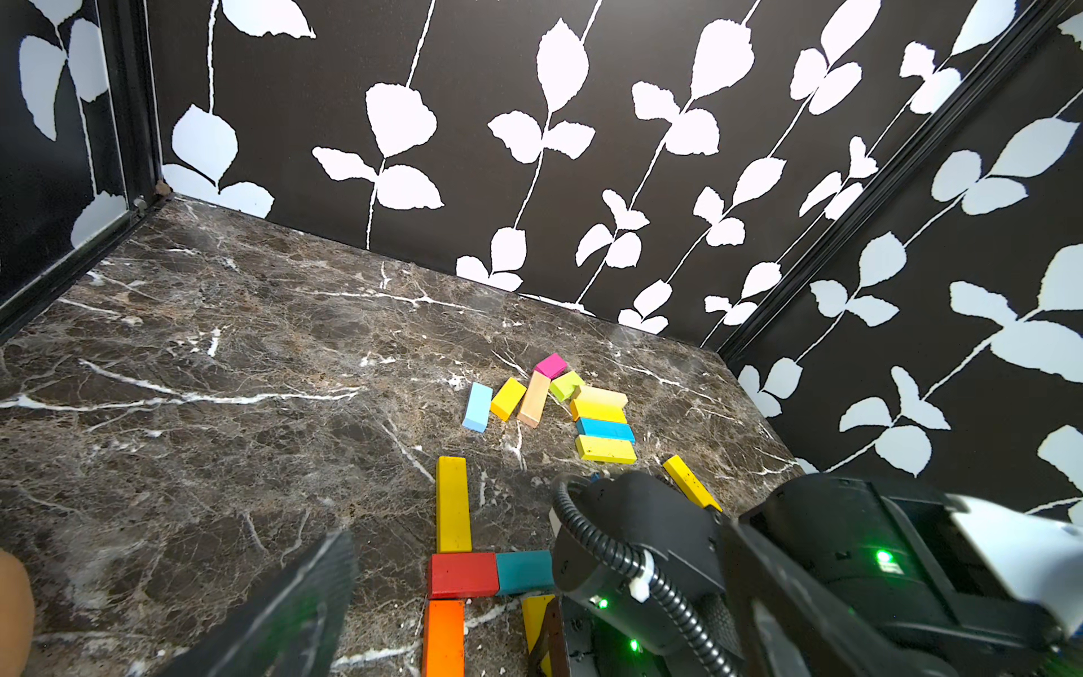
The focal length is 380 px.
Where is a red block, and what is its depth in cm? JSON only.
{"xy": [464, 576], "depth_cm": 33.1}
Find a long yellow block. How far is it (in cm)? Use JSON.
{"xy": [599, 449], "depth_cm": 52.0}
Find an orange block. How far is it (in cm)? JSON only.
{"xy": [441, 638], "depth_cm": 29.3}
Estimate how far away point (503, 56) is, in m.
0.545
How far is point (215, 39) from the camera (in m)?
0.471
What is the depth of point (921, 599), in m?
0.137
